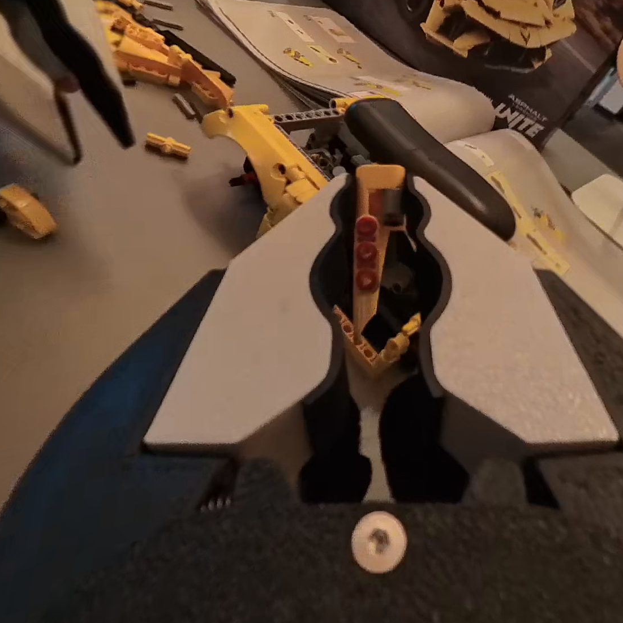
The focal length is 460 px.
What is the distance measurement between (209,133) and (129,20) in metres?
0.151

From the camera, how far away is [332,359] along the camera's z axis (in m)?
0.079

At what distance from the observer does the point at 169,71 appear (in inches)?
12.15

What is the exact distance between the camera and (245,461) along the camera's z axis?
0.070 m

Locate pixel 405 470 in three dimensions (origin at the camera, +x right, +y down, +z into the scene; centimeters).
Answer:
(4.3, 6.7, 20.9)

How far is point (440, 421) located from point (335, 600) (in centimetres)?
3.0

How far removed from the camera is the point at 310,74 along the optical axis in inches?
15.24

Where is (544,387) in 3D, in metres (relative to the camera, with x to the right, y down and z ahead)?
(0.036, 0.012, 0.069)

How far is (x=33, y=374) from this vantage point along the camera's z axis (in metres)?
0.190

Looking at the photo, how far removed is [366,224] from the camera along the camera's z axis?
131mm

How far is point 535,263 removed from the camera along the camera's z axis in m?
0.328

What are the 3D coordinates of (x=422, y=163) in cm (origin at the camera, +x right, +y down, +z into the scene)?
(5.4, -7.2, 20.6)

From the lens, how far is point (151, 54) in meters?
0.314

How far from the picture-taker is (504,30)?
41.0 centimetres
